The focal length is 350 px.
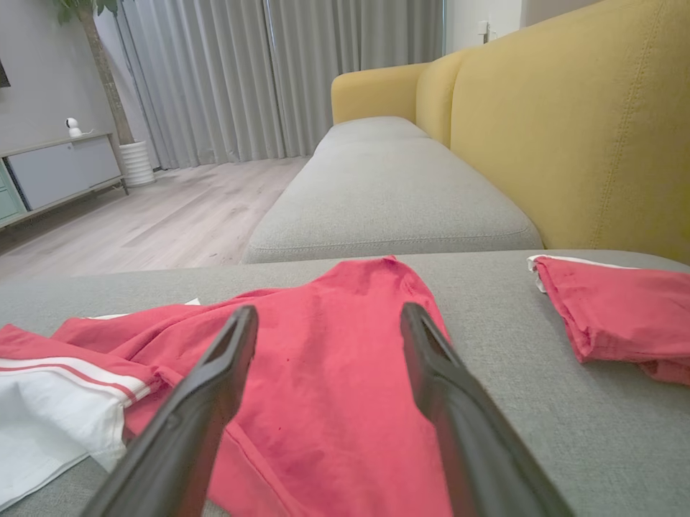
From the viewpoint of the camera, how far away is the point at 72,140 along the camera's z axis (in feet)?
7.55

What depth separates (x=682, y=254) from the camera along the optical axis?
20.97 inches

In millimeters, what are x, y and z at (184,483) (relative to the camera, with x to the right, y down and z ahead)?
(-28, 39, 57)

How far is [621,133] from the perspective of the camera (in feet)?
1.65

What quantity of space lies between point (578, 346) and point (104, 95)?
396.6 centimetres

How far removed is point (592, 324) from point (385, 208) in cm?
48.1

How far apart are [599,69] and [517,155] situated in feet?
0.90

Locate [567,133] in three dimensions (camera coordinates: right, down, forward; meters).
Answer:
(0.359, -0.201, 0.601)

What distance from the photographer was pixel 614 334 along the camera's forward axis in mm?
234

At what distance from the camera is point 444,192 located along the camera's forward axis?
75.6cm

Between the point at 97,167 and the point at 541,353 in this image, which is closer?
the point at 541,353

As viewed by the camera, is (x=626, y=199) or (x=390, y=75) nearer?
(x=626, y=199)

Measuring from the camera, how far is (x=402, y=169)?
3.166 feet

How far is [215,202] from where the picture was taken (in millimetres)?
2359

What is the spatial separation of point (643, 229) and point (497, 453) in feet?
2.05

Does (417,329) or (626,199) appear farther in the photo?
(626,199)

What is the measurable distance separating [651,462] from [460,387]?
20.8 centimetres

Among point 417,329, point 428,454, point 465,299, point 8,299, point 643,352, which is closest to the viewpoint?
point 417,329

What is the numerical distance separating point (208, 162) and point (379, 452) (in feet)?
13.49

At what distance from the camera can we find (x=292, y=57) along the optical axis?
3393 mm

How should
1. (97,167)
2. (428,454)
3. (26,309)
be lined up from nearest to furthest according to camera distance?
(428,454) → (26,309) → (97,167)

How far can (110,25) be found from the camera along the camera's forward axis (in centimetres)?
320.7

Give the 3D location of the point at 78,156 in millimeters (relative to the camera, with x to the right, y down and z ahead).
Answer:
(-1830, -709, 2352)
